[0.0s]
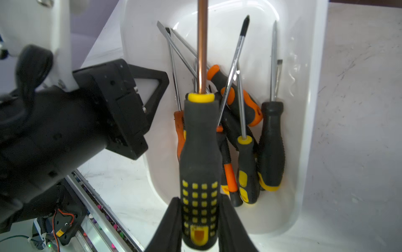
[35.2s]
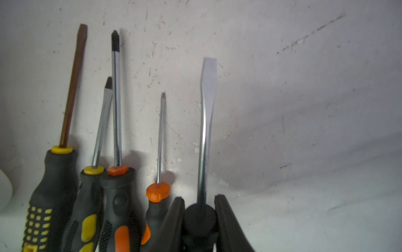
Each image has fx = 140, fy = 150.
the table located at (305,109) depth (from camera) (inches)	4.5
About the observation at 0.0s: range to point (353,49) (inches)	7.7
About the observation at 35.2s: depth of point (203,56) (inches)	4.5
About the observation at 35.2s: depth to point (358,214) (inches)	4.8
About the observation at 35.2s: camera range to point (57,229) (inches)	4.6
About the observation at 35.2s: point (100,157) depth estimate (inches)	5.1
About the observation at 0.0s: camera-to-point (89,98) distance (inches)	4.1
